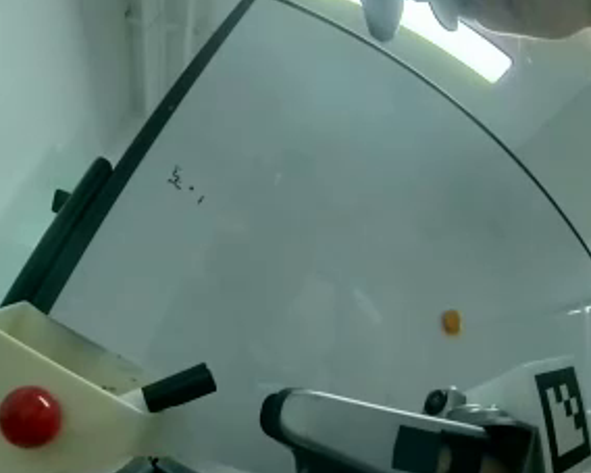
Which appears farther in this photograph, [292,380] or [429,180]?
[429,180]

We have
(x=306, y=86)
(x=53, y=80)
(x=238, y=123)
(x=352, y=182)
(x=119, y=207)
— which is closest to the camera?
(x=119, y=207)

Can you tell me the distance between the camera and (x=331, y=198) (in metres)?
0.411

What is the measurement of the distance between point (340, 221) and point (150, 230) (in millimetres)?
221

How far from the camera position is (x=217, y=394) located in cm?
24.6

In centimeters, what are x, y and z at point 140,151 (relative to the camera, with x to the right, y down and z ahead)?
(-15.7, -9.9, 31.4)

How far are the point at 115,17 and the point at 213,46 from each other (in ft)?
7.747

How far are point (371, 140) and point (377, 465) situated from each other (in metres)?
0.458

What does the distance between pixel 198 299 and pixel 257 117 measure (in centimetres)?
25.8

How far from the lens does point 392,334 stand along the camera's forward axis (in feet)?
1.215

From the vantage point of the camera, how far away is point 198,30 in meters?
2.334

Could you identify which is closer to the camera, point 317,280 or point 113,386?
point 113,386

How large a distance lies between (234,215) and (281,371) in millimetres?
164

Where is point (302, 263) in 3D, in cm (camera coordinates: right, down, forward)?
(0.8, 2.8, 34.8)

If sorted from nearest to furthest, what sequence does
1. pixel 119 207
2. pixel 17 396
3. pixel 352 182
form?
pixel 17 396 → pixel 119 207 → pixel 352 182

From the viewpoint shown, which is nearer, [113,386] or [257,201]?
[113,386]

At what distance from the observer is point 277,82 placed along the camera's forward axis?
1.565 feet

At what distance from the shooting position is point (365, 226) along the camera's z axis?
419mm

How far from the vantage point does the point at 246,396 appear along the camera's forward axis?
0.846 feet

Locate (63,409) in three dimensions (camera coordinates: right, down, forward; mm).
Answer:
(-104, 82, 105)

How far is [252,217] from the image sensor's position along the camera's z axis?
0.343 metres

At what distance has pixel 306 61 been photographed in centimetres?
54.4

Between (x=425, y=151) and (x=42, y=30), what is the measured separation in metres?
2.026
